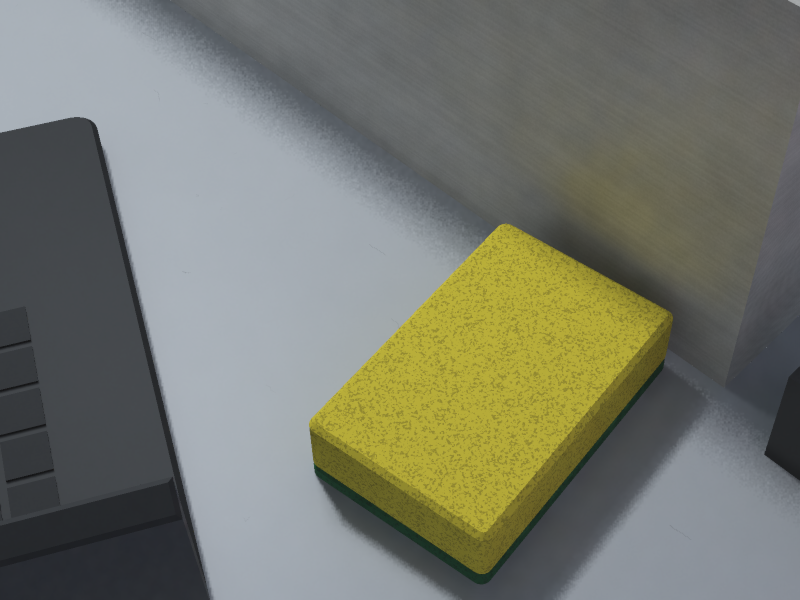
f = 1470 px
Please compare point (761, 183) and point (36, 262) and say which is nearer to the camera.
point (761, 183)

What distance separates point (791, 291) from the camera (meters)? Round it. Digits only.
0.52

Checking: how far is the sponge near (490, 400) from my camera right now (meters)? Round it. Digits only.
0.49

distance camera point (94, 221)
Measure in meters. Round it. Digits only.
0.57

